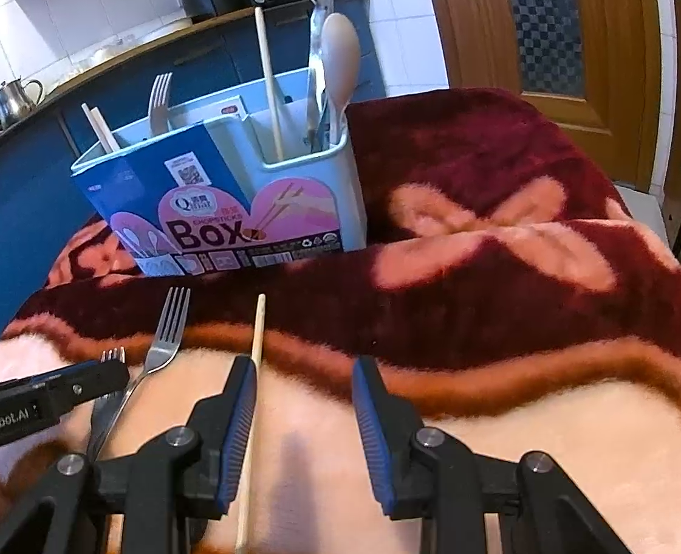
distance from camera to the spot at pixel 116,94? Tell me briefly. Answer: 23.9 inches or so.
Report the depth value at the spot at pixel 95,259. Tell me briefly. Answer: About 13.5 inches from the camera.
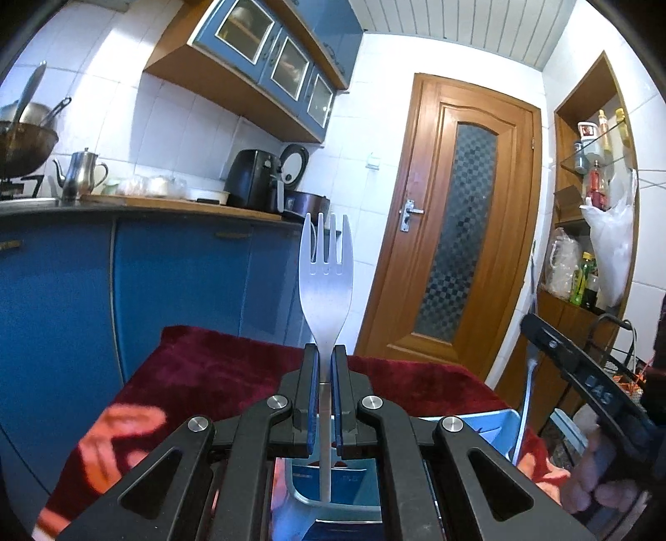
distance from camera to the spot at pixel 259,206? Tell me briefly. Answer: 41.8 inches or so.
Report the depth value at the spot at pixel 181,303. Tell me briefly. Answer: About 23.0 inches from the camera.
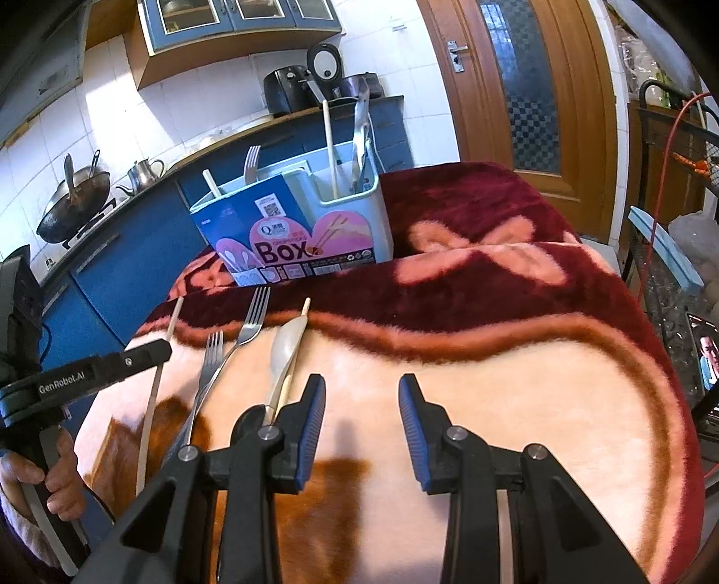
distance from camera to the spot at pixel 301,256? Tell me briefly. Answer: 10.0 inches or so.
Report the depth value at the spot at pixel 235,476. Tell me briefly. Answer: About 2.2 inches from the camera.
